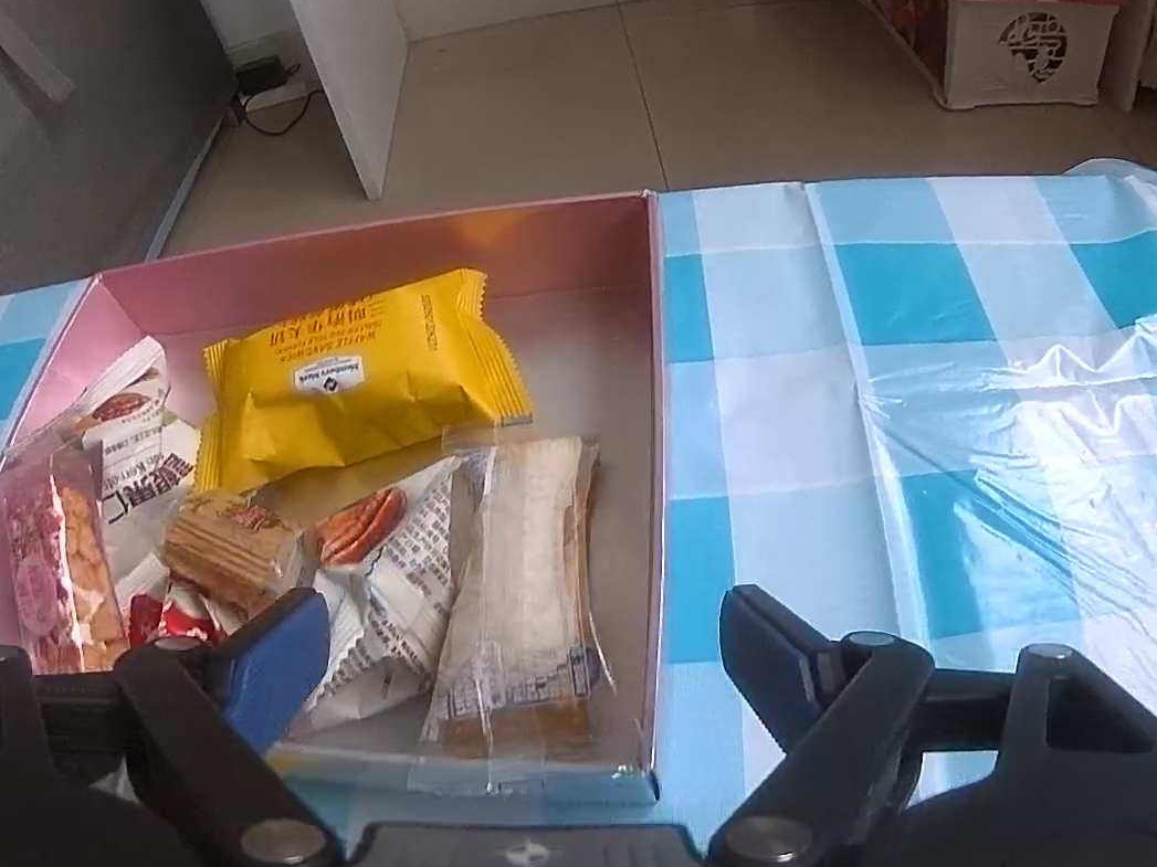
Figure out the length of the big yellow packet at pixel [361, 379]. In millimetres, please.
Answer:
It comes to about 108 millimetres.
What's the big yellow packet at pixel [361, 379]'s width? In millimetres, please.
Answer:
I'd put it at 53 millimetres.
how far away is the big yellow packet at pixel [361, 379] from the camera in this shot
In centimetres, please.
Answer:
The depth is 26.6 centimetres.
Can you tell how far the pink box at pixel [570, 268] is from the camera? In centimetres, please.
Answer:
Estimated at 31.8 centimetres.
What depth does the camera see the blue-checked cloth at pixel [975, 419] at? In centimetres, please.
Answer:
Roughly 25.8 centimetres from the viewpoint.
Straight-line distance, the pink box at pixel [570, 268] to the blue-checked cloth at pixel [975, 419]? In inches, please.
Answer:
~6.4 inches
